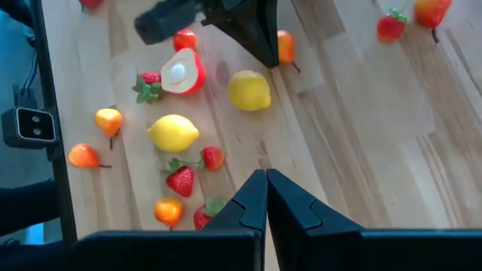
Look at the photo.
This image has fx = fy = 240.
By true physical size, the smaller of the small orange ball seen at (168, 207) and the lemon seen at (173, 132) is the small orange ball.
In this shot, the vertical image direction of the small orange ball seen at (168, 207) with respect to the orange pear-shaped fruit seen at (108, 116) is down.
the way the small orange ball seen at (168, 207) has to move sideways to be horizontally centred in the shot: right.
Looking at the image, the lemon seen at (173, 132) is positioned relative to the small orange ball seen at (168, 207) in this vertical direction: up.
